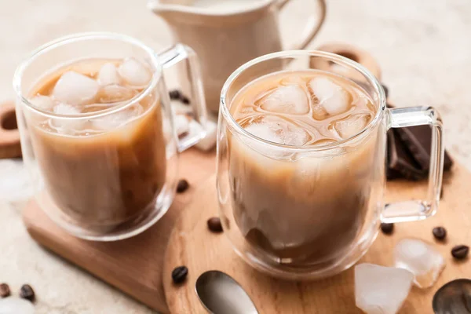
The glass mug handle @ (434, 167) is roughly 3.4 centimetres across.
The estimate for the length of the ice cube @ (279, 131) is 2.9 centimetres.
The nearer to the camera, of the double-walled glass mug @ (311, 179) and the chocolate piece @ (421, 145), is the double-walled glass mug.
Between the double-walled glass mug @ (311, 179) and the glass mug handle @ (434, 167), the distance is 7.2 centimetres.
